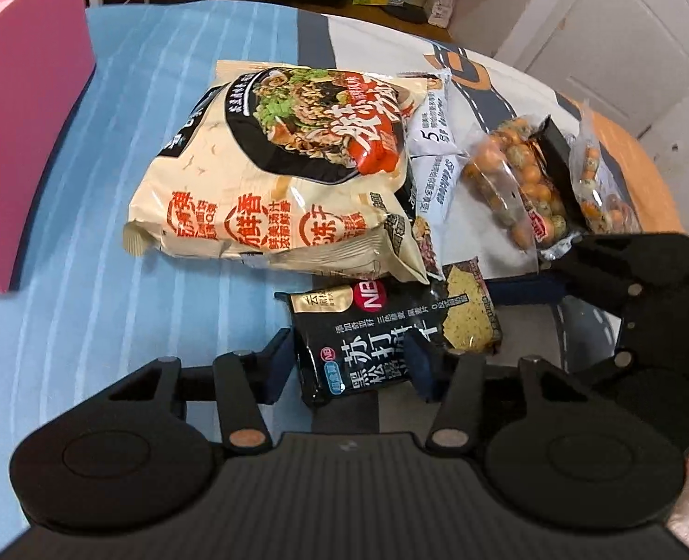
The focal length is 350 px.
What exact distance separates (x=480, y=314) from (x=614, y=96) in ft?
5.01

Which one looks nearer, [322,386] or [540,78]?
[322,386]

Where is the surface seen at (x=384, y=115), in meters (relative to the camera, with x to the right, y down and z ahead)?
(0.021, -0.087, 0.169)

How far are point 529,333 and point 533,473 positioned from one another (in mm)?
165

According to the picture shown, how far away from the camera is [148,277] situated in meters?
0.16

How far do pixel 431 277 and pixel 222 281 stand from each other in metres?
0.11

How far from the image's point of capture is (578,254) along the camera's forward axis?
16.2cm

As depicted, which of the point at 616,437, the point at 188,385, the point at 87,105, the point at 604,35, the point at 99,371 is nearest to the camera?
the point at 616,437

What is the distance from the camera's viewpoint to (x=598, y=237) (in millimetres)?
154

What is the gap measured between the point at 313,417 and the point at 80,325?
12.7 cm

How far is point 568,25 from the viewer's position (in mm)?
753

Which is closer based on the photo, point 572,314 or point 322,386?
point 322,386

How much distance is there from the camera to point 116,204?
0.17m

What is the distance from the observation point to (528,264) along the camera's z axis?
0.21 meters

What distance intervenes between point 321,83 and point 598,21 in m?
1.28

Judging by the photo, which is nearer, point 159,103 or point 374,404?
point 374,404

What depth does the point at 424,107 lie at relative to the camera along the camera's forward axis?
0.713 ft

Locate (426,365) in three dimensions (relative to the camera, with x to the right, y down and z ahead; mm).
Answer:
(28, 29, 114)

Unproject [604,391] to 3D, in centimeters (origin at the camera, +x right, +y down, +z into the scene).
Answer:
(9.3, 4.2, 9.4)

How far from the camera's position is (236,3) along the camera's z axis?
27.4 centimetres

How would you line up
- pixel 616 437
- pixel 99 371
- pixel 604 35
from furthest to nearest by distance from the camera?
pixel 604 35 → pixel 99 371 → pixel 616 437

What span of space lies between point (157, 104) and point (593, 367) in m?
0.29

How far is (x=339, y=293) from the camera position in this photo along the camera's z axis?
16.6 centimetres
